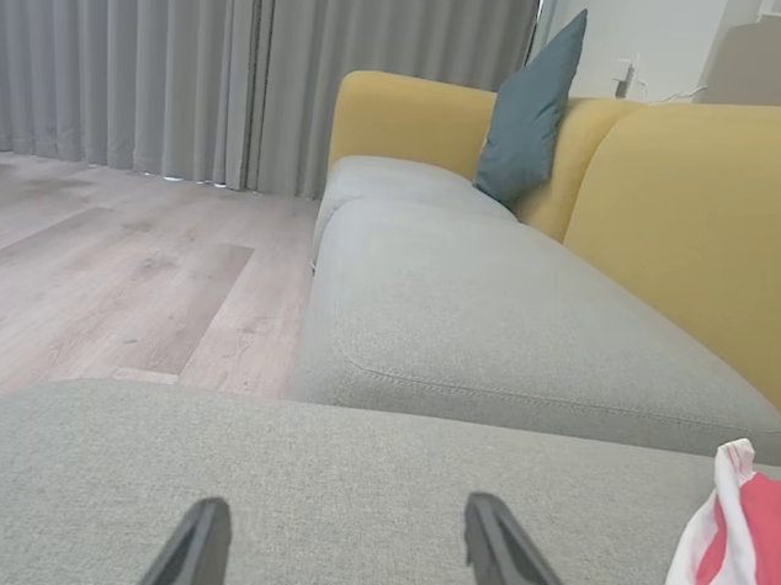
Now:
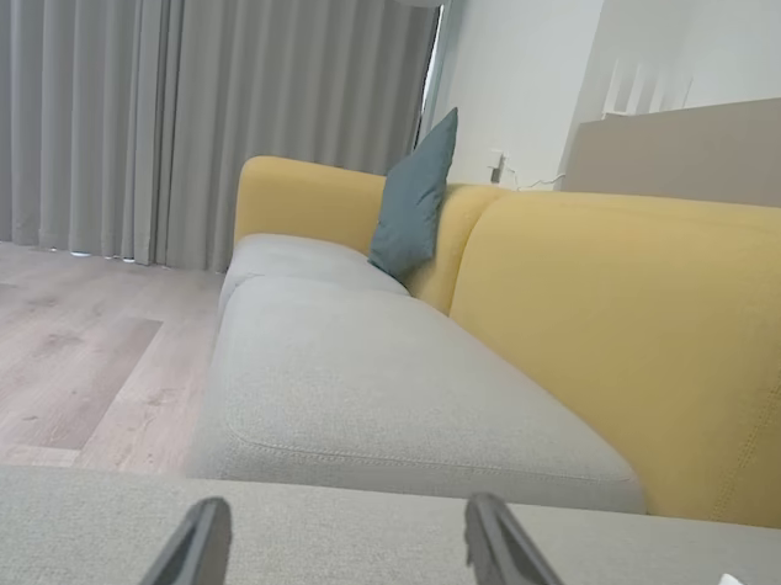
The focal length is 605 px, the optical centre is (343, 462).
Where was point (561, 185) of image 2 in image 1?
[701, 98]
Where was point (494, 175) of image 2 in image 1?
[620, 88]
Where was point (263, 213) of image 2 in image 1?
[361, 133]
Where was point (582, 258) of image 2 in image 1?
[735, 178]
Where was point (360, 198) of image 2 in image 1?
[466, 116]
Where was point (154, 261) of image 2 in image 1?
[245, 187]
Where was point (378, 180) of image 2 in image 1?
[488, 96]
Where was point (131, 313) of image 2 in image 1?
[224, 239]
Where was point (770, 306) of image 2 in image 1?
out of view
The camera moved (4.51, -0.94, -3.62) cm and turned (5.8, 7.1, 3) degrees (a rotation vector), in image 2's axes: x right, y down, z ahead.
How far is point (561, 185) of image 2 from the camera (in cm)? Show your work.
In image 1: (701, 98)
Lens distortion: too large to triangulate
Estimated depth: about 181.8 cm
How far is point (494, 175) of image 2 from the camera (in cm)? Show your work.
In image 1: (620, 88)
Lens distortion: too large to triangulate
Estimated depth: about 227.1 cm
